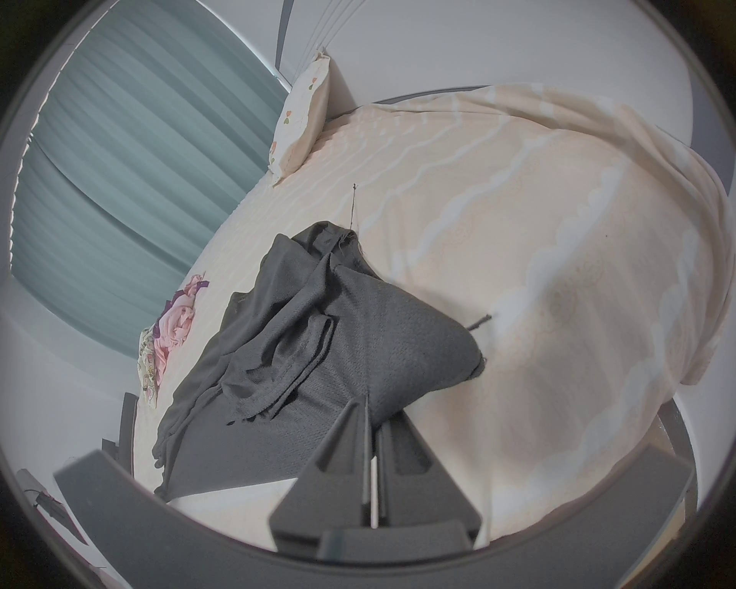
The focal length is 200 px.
1. Identify the one closer to the camera: the surface at <500, 373> or the surface at <260, 453>.
the surface at <500, 373>
2. How distant is the surface at <260, 453> from the surface at <500, 373>?
about 17.4 centimeters
3. Tell me how far into the scene the surface at <526, 223> sits, measured from the camera.
about 10.2 centimeters
4. Can you estimate how far the surface at <526, 223> is from the surface at <328, 173>?
about 35.8 centimeters
5. quick q: the surface at <521, 239> under 20 centimeters from the cam?
yes
6. How far does the camera sit from the surface at <529, 233>?
about 9.9 centimeters
7. Range to the surface at <328, 173>?
about 34.6 centimeters
8. Camera distance of the surface at <416, 219>?
about 15.8 centimeters
